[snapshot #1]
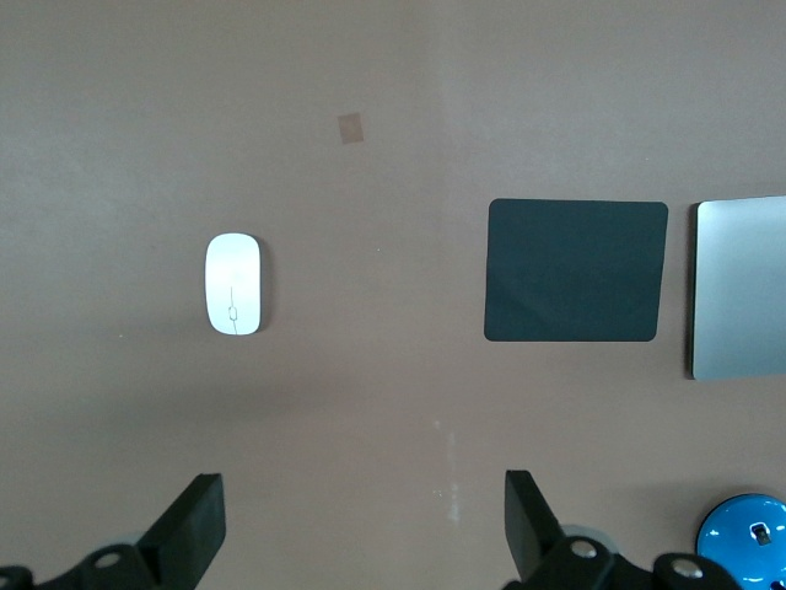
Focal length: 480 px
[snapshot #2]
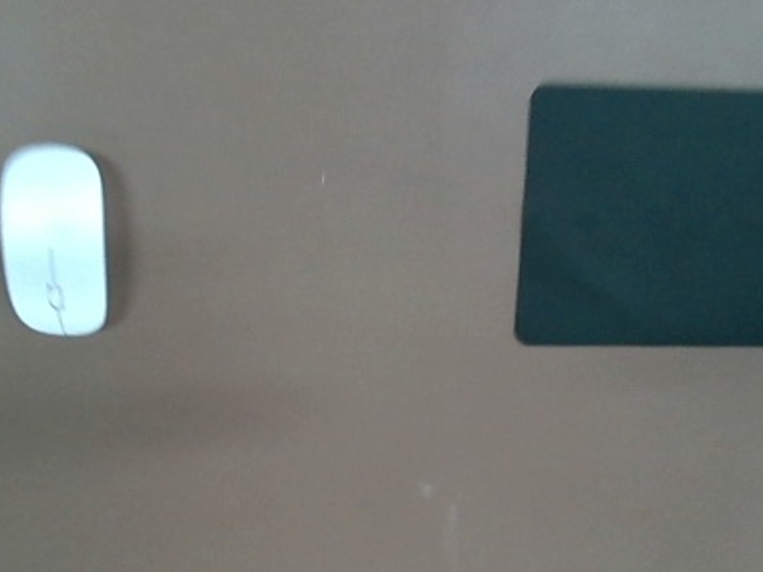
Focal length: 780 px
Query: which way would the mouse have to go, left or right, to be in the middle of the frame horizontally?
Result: right
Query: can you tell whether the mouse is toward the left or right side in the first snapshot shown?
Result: left
